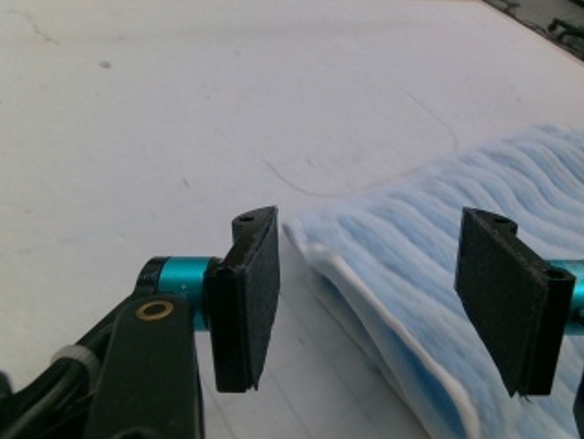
Between the surface at <336, 358> and the surface at <93, 19>, the one closer to the camera is the surface at <336, 358>.
The camera sees the surface at <2, 183> at a depth of 16.5 cm.
The surface at <220, 214> and the surface at <93, 19> are 17.8 cm apart.
